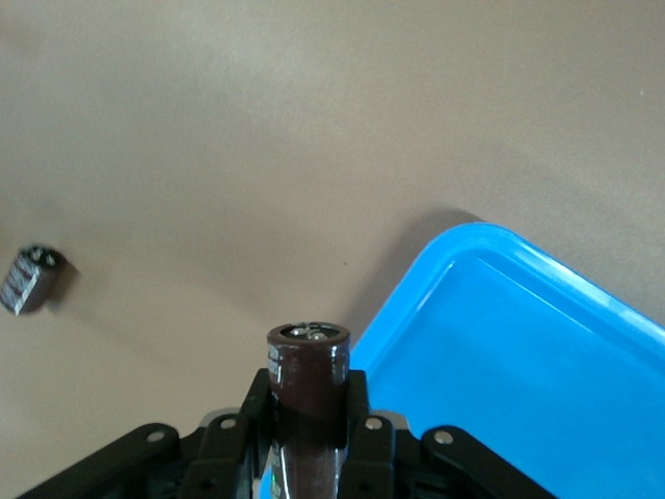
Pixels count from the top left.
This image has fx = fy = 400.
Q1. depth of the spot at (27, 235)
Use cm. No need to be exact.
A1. 31 centimetres.

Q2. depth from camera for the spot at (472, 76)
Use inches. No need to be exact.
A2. 9 inches.

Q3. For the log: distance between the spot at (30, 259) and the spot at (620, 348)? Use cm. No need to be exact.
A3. 40 centimetres.

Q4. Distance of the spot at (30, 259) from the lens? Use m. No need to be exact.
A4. 0.29 metres.

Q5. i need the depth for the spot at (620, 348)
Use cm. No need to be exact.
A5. 25 centimetres.

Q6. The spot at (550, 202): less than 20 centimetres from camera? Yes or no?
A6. No.

